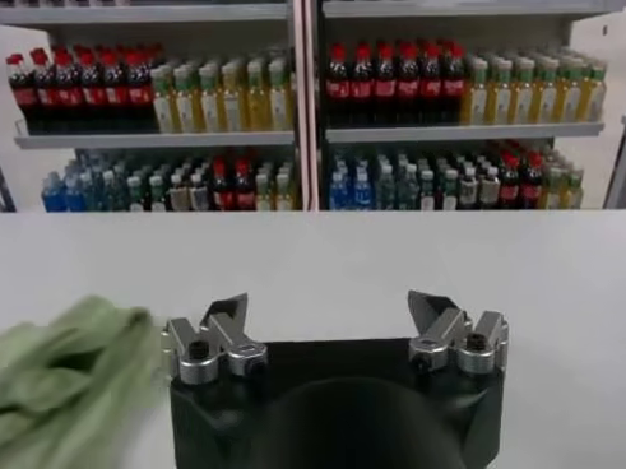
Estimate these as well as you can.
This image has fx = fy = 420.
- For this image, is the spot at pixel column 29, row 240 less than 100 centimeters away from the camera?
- yes
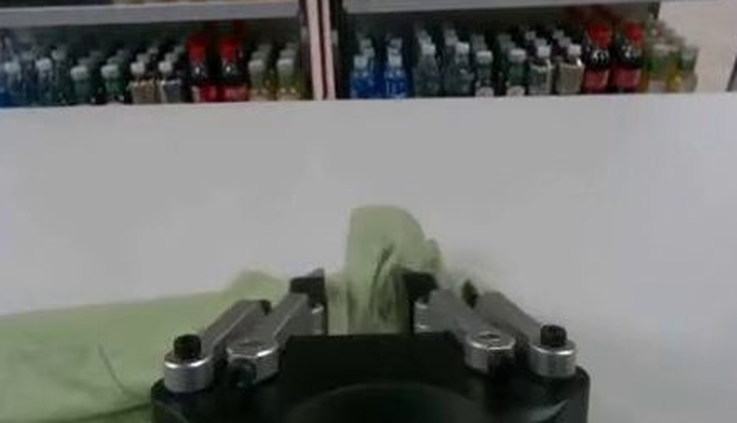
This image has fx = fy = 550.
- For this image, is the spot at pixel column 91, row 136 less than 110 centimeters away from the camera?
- yes
